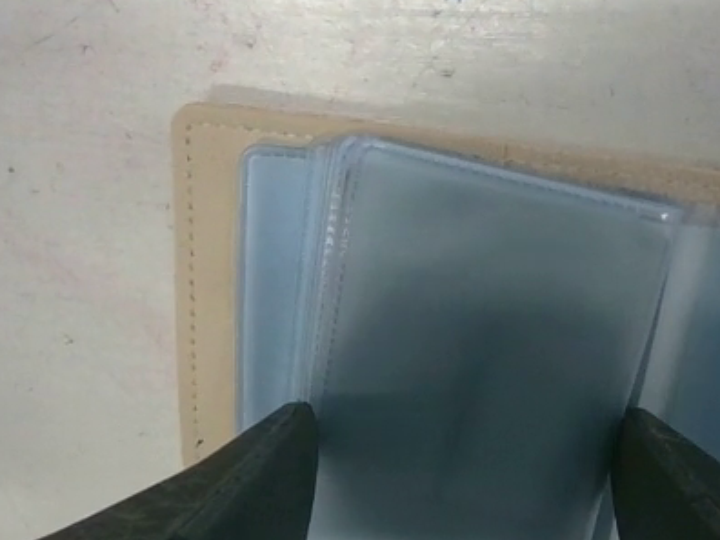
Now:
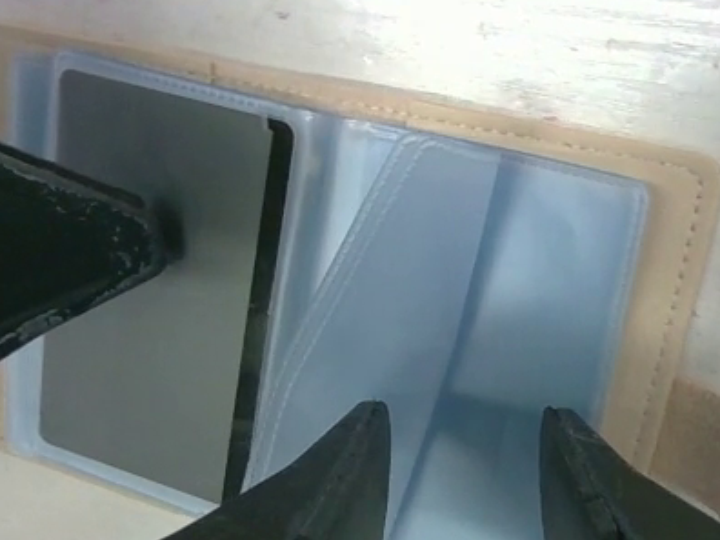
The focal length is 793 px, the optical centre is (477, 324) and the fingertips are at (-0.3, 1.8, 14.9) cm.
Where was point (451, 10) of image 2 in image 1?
[653, 55]
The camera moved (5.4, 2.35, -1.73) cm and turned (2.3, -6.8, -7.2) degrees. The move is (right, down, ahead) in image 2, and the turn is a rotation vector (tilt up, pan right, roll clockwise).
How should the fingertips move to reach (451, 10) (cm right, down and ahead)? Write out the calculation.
Match in image 1: (653, 55)
Lens distortion: small
Without the rotation = (653, 55) rotated by (-2.3, 6.8, 7.2) degrees = (783, 111)
Shift in x = 783 − 451 = 332 px
Pixels from centre = 783 − 477 = 306 px
Depth = (focal length × move right − pixels from centre × move ahead) ÷ shift = (793 × 5.4 − 306 × (-1.73)) ÷ 332 = (4282.2 − (-529.38)) ÷ 332 = 4811.58 ÷ 332 = 14.5 cm
Right of the camera = (x − centre x) × depth ÷ focal length = (451 − 477) × 14.5 ÷ 793 = -0.5 cm
Down from the camera = (y − centre y) × depth ÷ focal length = (10 − 324) × 14.5 ÷ 793 = -5.7 cm
Offset = (right, down, depth) − fingertips = (-0.5, -5.7, 14.5) − (-0.3, 1.8, 14.9) = (-0.2, -7.5, -0.4) cm
Between the fingers? no
